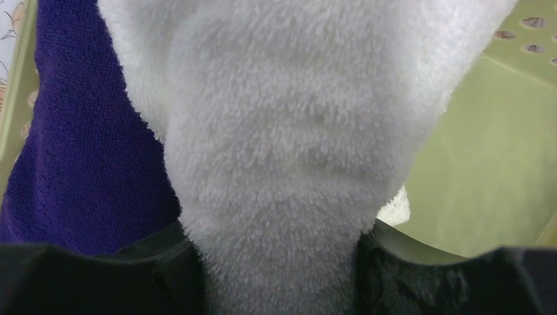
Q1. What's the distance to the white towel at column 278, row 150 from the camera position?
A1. 78 mm

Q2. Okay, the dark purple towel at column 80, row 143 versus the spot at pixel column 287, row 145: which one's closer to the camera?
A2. the spot at pixel column 287, row 145

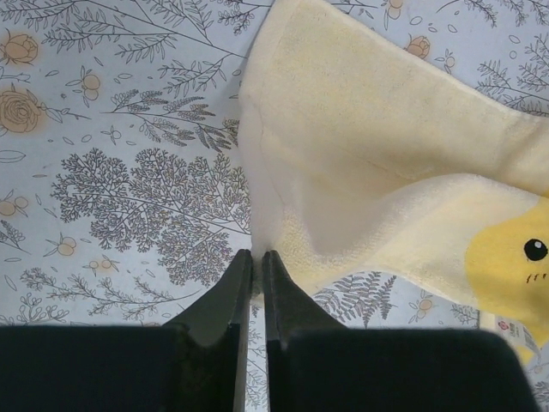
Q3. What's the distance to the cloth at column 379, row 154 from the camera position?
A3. 295 mm

